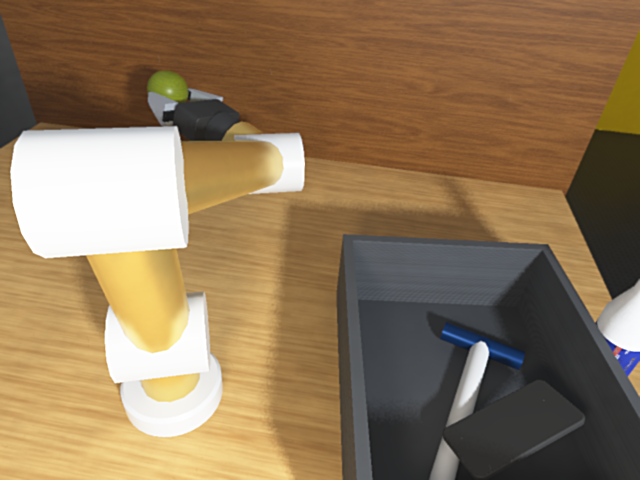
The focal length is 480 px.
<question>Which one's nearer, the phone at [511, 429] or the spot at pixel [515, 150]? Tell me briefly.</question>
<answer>Going with the phone at [511, 429].</answer>
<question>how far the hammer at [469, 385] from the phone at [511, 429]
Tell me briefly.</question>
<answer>roughly 0.081 meters</answer>
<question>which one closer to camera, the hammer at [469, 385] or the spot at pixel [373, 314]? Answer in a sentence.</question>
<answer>That would be the hammer at [469, 385].</answer>
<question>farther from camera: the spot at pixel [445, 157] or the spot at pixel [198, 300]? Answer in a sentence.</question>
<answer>The spot at pixel [445, 157] is further.</answer>
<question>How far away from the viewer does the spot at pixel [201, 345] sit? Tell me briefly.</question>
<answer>Maybe 0.496 meters.</answer>
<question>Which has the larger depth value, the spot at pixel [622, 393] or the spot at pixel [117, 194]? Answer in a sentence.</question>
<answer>The spot at pixel [622, 393] is more distant.</answer>
